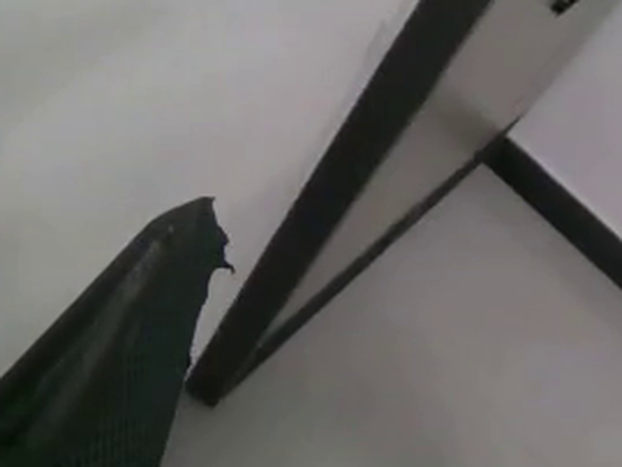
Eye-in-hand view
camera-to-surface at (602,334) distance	1.24 m.
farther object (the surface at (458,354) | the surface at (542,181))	The surface at (542,181).
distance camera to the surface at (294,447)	0.95 m.
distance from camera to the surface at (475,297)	1.19 m.
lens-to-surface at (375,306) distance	1.11 m.
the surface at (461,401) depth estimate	1.07 m.
